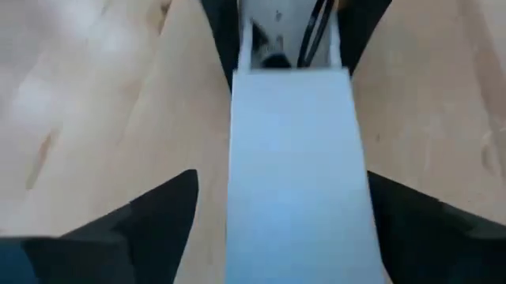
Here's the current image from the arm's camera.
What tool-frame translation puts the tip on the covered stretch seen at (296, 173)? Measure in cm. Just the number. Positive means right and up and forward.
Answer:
0.5, 1.4, -1.6
